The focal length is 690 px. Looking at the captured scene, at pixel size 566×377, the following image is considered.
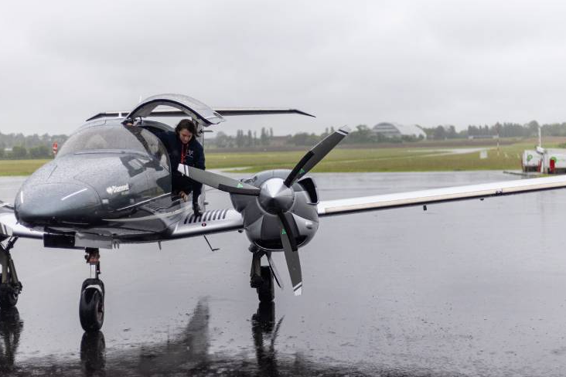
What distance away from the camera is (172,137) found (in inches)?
429

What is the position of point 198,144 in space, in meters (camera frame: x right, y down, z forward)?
(-1.32, -0.68, 10.91)

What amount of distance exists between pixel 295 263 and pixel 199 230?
1.55 metres

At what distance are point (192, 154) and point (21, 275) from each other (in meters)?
5.50

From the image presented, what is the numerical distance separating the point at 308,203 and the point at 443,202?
2.32m

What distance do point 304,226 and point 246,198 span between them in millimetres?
953

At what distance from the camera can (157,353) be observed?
820 cm

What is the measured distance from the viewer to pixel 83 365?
25.5 ft

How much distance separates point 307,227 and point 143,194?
7.53 ft

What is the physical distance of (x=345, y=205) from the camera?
34.6 feet

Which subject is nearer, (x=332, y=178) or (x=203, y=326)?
(x=203, y=326)

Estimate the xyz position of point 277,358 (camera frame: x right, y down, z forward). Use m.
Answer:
(-0.06, 1.91, 7.79)

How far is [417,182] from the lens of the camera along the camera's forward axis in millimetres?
38550

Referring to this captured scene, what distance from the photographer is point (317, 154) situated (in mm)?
10133

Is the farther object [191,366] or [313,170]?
[313,170]

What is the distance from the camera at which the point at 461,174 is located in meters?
50.5

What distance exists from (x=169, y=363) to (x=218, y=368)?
63 centimetres

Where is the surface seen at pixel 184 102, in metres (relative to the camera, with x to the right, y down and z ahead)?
(-1.45, -1.27, 10.24)

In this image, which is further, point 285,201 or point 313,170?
point 313,170

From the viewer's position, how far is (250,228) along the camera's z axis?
9.71 m

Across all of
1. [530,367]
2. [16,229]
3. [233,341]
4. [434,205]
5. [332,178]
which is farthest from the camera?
[332,178]

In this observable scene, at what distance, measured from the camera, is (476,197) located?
10.5 meters

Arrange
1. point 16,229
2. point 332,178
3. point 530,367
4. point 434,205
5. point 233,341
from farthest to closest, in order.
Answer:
point 332,178 > point 434,205 > point 16,229 > point 233,341 > point 530,367
